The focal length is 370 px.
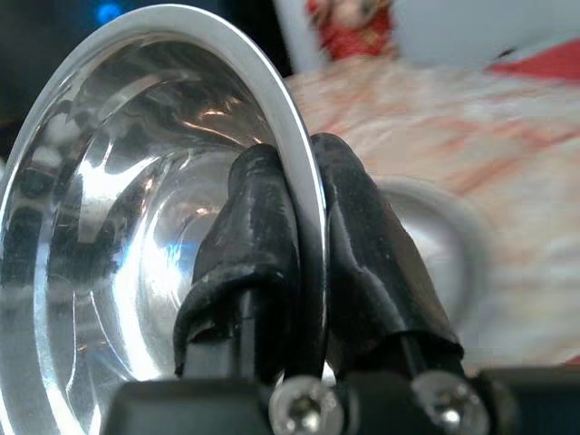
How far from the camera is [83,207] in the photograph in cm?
15.3

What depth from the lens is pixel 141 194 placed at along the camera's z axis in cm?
15.0

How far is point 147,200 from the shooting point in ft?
0.49

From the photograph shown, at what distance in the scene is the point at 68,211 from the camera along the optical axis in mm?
153

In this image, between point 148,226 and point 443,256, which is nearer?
point 148,226

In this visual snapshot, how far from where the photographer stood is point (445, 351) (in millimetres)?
66

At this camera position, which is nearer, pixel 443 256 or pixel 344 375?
pixel 344 375

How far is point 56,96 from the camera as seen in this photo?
133 millimetres

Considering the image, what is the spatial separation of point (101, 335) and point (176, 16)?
12.3 cm

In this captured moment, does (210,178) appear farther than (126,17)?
Yes

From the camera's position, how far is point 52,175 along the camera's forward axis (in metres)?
0.15

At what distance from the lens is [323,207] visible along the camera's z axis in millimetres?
63

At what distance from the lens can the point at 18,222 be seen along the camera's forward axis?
149mm

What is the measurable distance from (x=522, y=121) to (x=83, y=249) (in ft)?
1.45

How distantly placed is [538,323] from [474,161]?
20.6 cm

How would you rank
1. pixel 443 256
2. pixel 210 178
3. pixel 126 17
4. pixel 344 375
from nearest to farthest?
pixel 344 375
pixel 126 17
pixel 210 178
pixel 443 256

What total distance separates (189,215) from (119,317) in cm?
5.2

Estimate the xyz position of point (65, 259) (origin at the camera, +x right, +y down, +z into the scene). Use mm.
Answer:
(-95, 20, 155)

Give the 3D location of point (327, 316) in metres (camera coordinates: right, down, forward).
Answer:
(0.007, 0.018, 0.063)

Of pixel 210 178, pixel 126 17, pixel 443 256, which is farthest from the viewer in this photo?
pixel 443 256

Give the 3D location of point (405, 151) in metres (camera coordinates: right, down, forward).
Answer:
(0.136, -0.070, 0.425)

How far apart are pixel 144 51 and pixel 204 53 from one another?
0.098 feet
